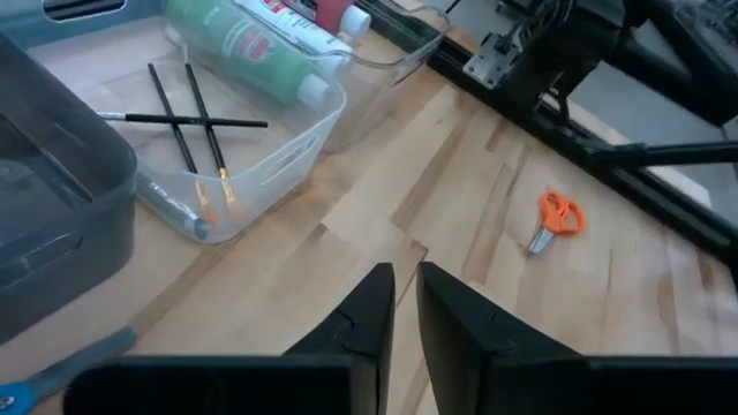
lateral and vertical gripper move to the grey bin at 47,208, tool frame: Left: 8.6 in, down: 0.9 in.
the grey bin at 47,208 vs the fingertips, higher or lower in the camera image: Higher.
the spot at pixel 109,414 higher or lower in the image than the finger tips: Lower.
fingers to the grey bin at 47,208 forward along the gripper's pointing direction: 4.9 in.
